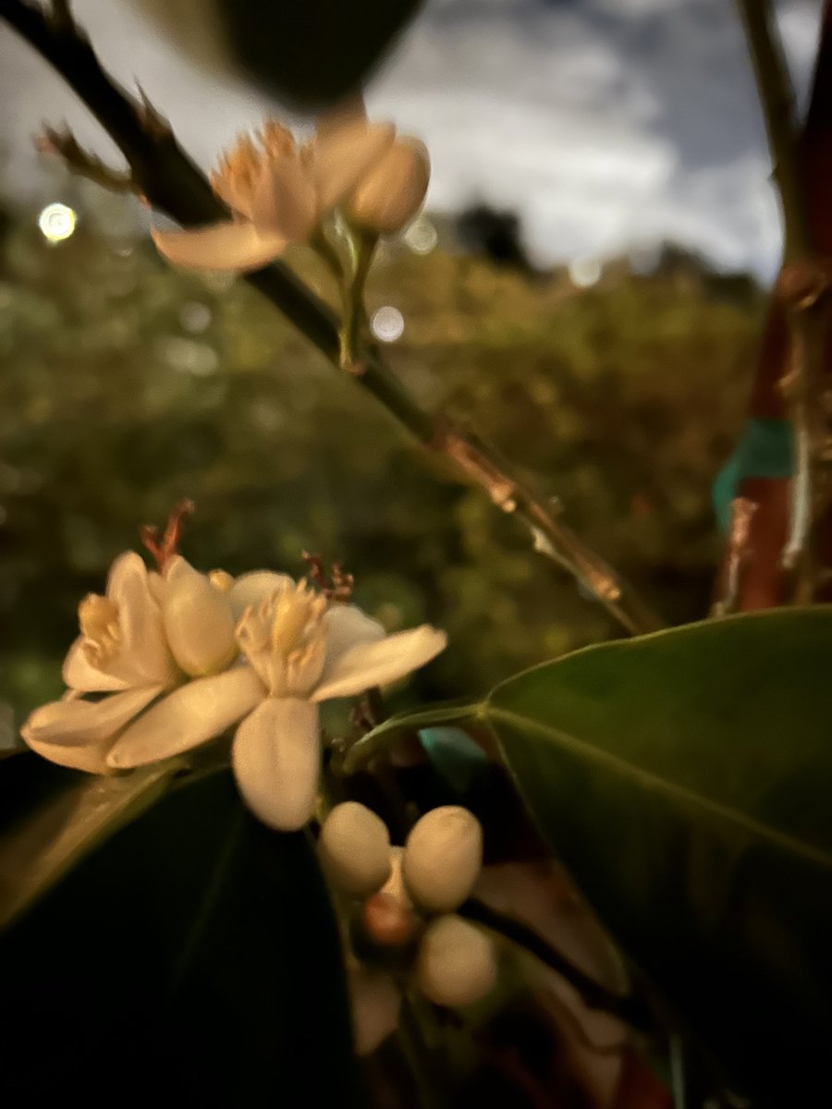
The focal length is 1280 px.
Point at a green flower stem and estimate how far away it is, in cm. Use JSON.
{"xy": [356, 303], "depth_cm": 12.2}
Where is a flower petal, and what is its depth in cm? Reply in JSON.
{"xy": [188, 717], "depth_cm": 11.6}
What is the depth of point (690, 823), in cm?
10.9
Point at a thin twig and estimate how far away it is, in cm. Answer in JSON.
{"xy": [559, 966], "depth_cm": 12.5}
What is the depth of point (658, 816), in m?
0.111
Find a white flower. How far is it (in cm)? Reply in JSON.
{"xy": [277, 691], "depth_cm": 11.9}
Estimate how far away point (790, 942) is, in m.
0.105
